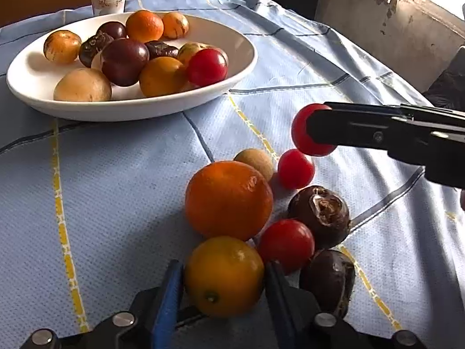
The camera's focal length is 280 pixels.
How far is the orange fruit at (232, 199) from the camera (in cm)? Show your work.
Physical span ≈ 4.3 cm
Edges: (185, 196), (272, 203)
Apparent span = sqrt((272 - 185)^2 + (203 - 196)^2) = 87 px
Distance from the camera = focal length * physical span / apparent span = 280 * 4.3 / 87 = 13.8 cm
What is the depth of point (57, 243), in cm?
13.4
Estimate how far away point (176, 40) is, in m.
0.306
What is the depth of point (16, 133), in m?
0.179
